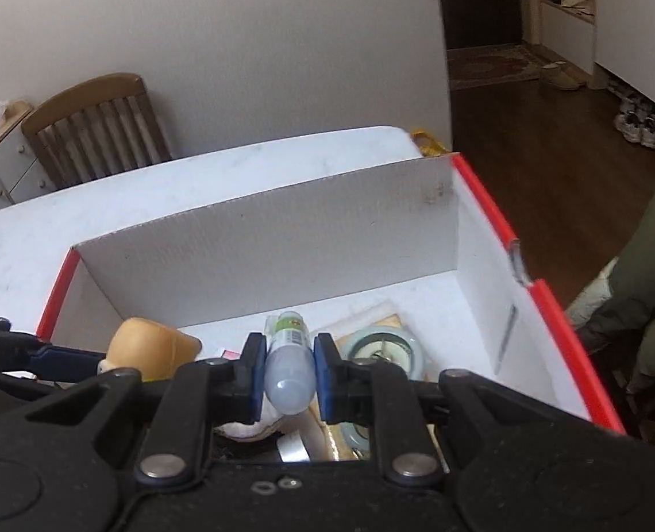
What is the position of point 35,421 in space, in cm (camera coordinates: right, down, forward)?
(-5.3, 3.0, 6.2)

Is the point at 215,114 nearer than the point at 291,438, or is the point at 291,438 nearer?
the point at 291,438

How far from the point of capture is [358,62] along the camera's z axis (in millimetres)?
1104

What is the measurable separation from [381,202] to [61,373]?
21.5 cm

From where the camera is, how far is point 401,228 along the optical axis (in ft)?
0.954

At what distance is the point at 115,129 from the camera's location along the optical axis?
3.619 feet

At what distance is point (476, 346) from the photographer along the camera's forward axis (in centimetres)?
27.5

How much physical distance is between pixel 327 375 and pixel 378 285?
22.6cm

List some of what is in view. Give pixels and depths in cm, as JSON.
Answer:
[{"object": "wooden chair", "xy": [99, 132], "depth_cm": 110.5}, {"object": "toy", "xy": [151, 344], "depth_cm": 19.0}, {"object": "green-and-white pen", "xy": [289, 356], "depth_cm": 11.9}]

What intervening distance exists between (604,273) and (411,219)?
354 millimetres

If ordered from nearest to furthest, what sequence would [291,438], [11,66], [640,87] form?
[291,438]
[11,66]
[640,87]

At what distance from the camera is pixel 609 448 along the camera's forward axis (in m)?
0.056

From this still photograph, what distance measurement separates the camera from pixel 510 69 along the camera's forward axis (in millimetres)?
2239

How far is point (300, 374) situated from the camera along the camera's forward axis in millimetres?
113

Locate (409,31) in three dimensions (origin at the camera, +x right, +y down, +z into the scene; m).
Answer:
(0.239, -0.646, 1.047)

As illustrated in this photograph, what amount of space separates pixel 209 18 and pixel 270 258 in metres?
0.972

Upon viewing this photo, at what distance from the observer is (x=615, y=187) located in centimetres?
141.5

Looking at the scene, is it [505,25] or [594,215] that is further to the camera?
[505,25]
